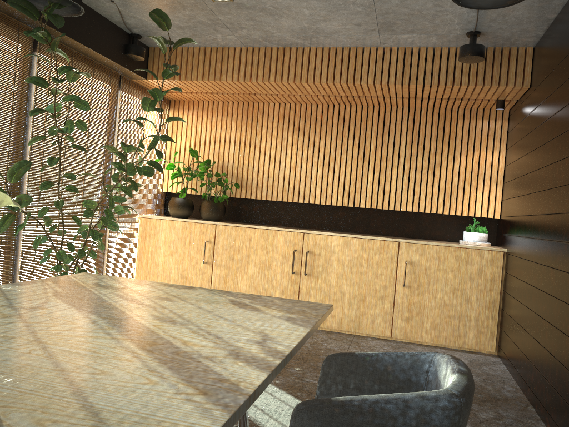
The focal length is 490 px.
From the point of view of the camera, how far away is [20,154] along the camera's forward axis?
4.83m

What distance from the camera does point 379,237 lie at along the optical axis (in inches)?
244

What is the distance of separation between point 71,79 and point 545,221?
4701 millimetres

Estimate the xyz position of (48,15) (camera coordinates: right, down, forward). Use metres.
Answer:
(-1.87, -1.57, 3.91)

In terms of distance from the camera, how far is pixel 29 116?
16.2 ft

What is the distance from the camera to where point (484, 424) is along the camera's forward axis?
12.3ft

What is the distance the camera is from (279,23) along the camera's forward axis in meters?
5.29

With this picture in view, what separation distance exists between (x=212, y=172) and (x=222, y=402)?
624 cm

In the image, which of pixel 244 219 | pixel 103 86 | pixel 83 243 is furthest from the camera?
pixel 244 219

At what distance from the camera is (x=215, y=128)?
7439 millimetres

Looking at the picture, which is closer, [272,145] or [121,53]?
[121,53]

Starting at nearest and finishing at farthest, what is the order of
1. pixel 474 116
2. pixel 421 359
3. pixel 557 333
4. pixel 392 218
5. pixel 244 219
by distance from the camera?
pixel 421 359 → pixel 557 333 → pixel 474 116 → pixel 392 218 → pixel 244 219

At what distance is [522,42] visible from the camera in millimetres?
5240

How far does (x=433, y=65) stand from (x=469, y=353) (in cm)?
344

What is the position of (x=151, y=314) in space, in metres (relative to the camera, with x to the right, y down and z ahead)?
(-0.65, 0.49, 2.40)

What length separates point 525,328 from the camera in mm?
4672

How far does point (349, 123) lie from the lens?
23.4 ft

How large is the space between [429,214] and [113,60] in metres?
4.53

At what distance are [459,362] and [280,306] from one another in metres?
1.17

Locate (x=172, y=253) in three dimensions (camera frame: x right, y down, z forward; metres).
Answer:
(-1.57, 0.56, 6.91)

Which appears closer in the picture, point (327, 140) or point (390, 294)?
point (390, 294)

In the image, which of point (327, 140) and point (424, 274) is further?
point (327, 140)

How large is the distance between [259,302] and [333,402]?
4.28 ft
